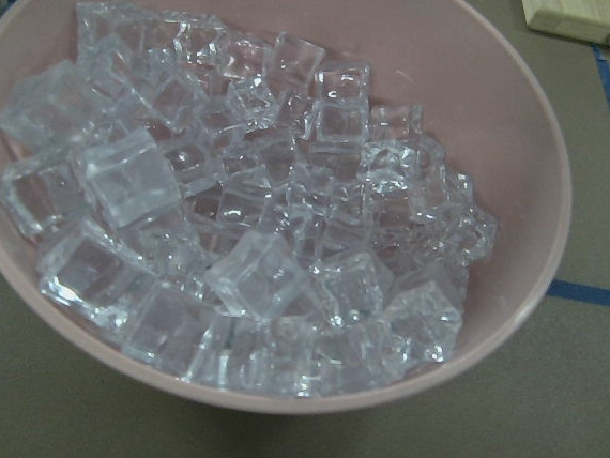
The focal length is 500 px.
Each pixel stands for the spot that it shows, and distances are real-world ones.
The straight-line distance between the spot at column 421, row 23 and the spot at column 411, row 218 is 9.0 cm.
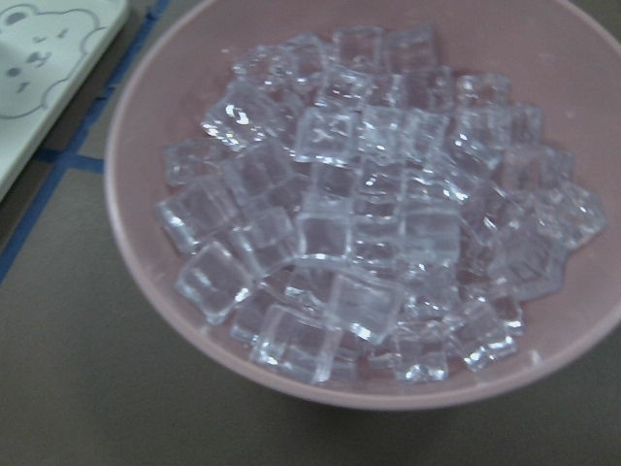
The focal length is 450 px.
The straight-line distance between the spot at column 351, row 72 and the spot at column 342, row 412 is 16.0 cm.
